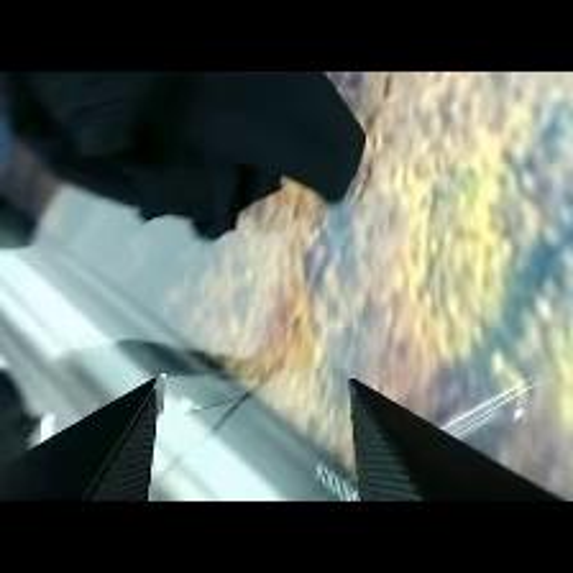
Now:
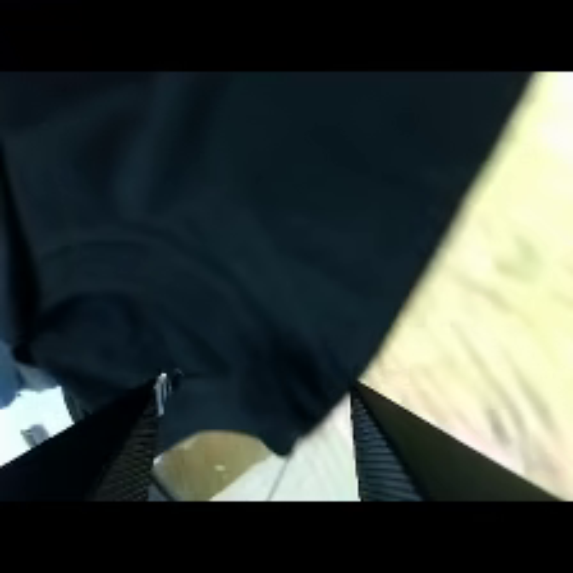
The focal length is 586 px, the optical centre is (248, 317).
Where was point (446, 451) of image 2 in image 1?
on the gripper
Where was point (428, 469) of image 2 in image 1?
on the gripper
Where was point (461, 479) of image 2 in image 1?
on the gripper
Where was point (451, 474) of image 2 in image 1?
on the gripper
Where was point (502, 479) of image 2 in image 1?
on the gripper
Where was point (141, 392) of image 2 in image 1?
on the gripper
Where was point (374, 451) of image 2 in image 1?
on the gripper
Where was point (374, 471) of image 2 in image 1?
on the gripper
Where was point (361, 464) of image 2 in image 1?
on the gripper
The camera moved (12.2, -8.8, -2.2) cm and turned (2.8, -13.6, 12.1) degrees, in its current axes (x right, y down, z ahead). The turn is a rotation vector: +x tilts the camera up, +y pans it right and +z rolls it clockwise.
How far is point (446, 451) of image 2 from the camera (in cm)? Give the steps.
Match in image 1: it moves with the camera, so can't triangulate
Depth ≈ 12.0 cm
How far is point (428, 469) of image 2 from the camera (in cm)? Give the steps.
Match in image 1: it moves with the camera, so can't triangulate
Depth ≈ 11.4 cm
